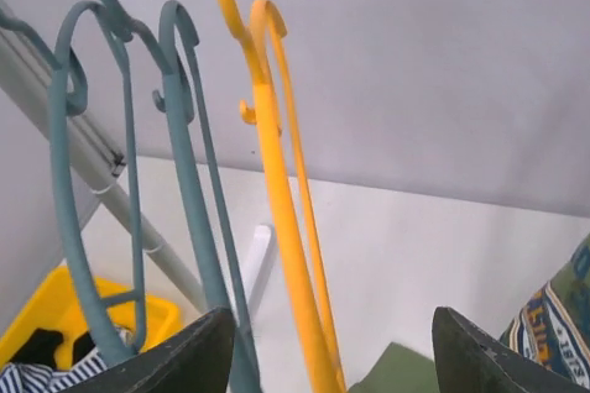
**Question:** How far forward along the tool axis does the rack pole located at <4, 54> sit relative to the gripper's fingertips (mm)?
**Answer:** 214 millimetres

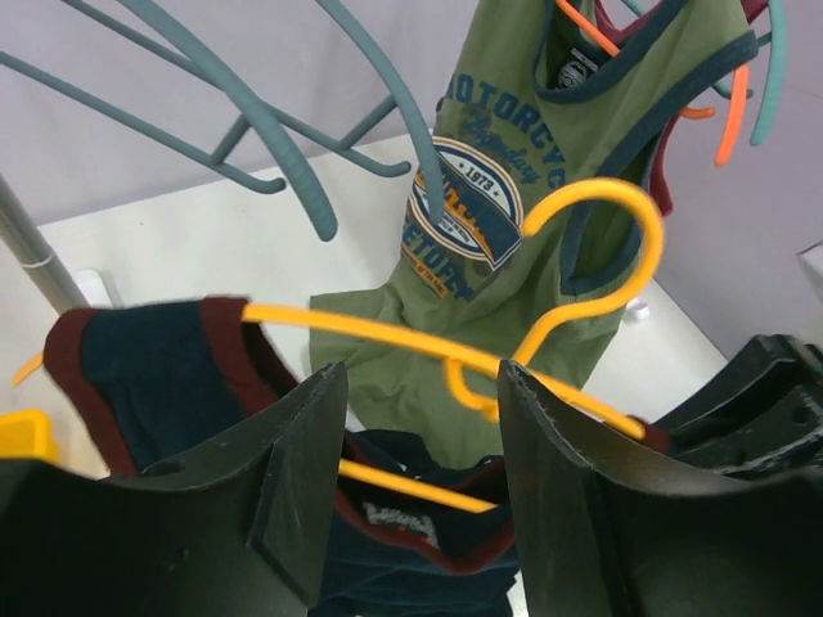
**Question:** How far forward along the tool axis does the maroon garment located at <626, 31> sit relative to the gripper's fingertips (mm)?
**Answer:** 329 millimetres

